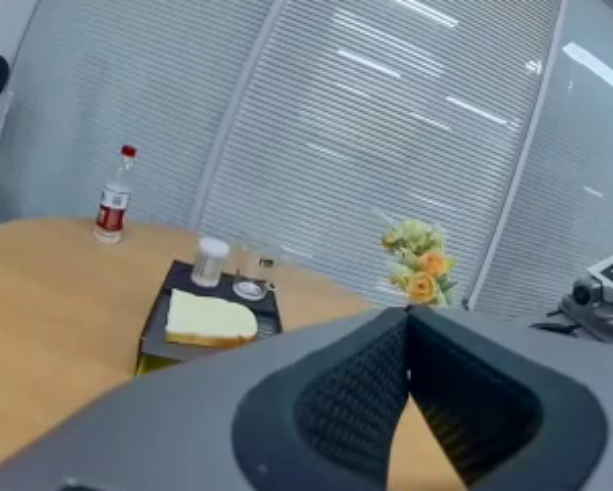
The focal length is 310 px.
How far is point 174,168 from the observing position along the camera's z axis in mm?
1115

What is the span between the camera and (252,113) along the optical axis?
1030mm

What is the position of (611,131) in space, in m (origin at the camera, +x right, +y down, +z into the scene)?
(1.396, -0.435, 0.908)

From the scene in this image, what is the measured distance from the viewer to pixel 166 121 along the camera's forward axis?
3.509 ft

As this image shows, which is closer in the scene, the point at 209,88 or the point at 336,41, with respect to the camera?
the point at 336,41

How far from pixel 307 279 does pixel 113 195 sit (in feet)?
1.92

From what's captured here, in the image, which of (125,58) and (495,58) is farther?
(125,58)

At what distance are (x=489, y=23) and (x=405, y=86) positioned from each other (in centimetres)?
46.5

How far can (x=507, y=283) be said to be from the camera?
1.16 meters

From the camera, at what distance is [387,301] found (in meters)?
1.20

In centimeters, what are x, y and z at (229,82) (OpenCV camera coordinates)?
(-29.6, -54.7, 100.8)

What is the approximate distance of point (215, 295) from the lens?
587 millimetres

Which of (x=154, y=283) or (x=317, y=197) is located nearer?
(x=154, y=283)

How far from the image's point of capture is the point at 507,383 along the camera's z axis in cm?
6.4

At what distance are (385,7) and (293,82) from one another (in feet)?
1.48

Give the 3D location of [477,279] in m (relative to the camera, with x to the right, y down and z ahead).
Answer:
(0.669, 0.169, 1.152)

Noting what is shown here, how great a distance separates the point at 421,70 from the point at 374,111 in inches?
9.44

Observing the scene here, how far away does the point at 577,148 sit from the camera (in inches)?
37.48

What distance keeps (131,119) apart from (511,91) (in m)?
1.48

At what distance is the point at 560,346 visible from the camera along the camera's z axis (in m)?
0.07

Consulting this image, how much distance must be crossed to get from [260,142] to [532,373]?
3.570 feet
